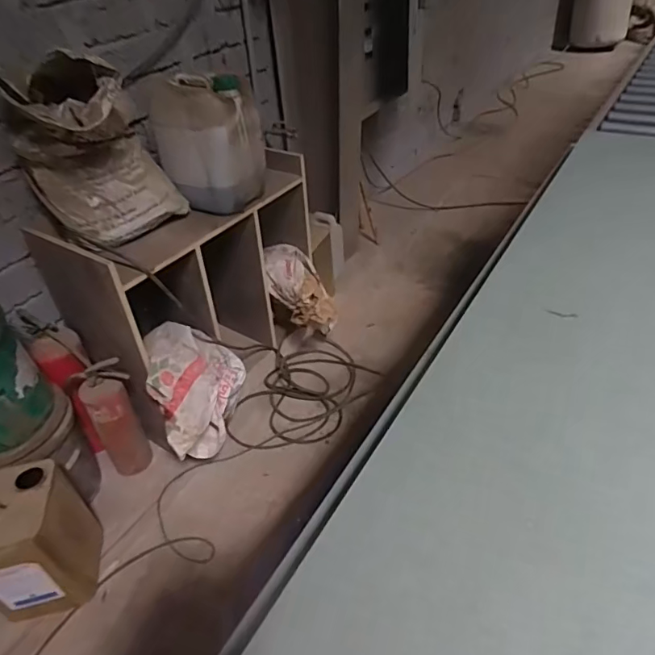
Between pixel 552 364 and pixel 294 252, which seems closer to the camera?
pixel 552 364

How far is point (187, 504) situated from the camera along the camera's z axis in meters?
1.70

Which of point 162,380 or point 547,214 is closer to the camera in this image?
point 547,214

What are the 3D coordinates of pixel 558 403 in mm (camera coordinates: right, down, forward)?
(373, 123, 817)

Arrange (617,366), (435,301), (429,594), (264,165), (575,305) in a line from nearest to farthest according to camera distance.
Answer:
(429,594)
(617,366)
(575,305)
(264,165)
(435,301)

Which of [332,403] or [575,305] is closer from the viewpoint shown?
[575,305]

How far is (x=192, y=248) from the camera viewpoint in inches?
61.53

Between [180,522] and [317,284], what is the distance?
102.3 cm

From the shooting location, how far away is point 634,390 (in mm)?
838

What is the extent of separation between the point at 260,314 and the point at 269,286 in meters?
0.11

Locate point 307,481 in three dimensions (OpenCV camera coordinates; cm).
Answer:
(-6.9, 53.7, 176.6)

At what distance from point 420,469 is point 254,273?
1.26 m

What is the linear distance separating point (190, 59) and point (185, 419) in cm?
140.6

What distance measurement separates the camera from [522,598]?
591 millimetres

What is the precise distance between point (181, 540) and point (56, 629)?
39.1 centimetres

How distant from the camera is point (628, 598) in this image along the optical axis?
58.6 cm

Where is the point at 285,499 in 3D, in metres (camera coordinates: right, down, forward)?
(-0.141, 0.587, 1.723)

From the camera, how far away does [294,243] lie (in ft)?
6.57

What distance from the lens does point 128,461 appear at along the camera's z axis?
1.73 meters

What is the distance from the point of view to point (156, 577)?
147.8 cm

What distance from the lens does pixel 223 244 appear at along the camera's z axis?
65.19 inches

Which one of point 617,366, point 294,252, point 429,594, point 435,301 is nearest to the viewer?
point 429,594

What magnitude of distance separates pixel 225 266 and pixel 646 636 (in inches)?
57.16
